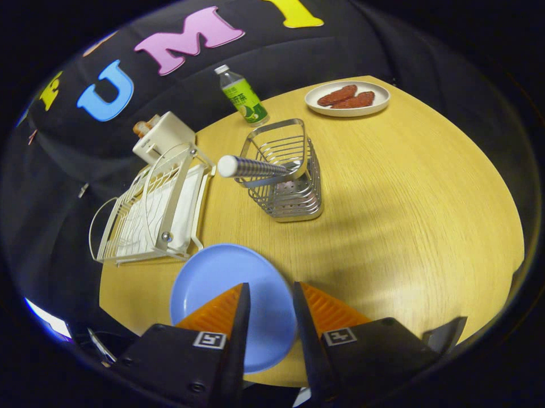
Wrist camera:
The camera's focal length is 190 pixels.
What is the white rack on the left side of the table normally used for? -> It is normally used to hold dishes while they drain and dry.
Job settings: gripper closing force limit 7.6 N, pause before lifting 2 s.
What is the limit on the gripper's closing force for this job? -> 7.6 N
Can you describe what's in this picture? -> A two-fingered gripper is over a wooden table with a blue plate, a metal basket, a white rack, a bottle with a green label and a pale dish of reddish-brown food, with colorful letters on a dark backdrop behind.
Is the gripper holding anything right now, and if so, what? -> Nothing that can be seen
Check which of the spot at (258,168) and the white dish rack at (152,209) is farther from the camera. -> The white dish rack.
